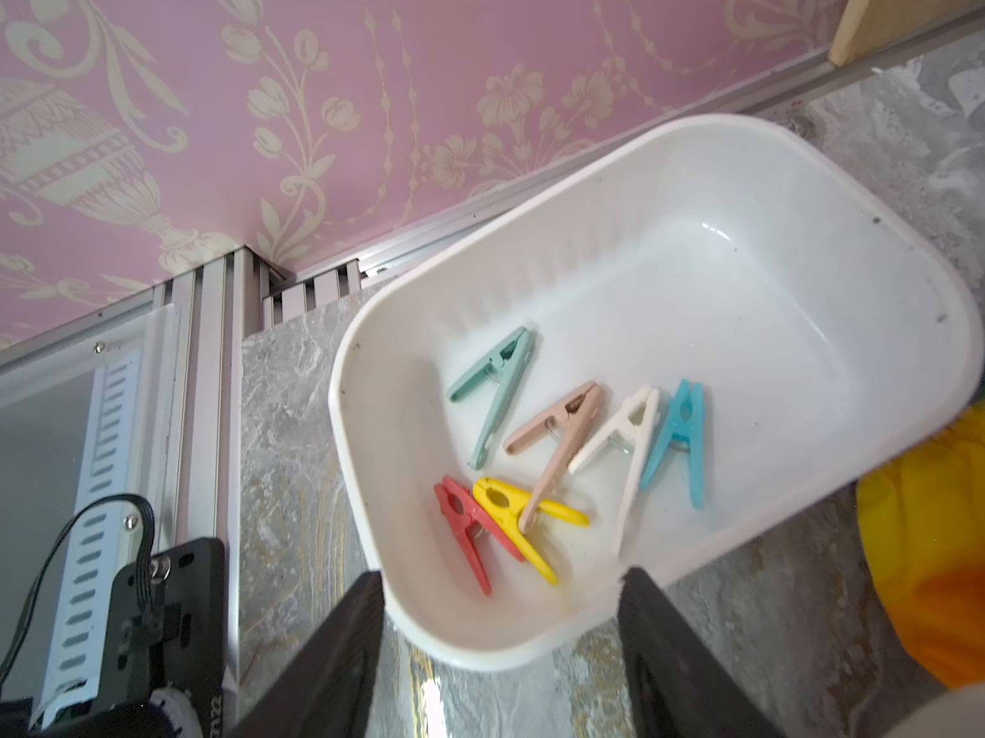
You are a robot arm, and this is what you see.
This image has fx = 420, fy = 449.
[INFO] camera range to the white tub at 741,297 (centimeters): 23
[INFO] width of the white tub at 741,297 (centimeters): 16
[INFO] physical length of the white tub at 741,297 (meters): 0.25
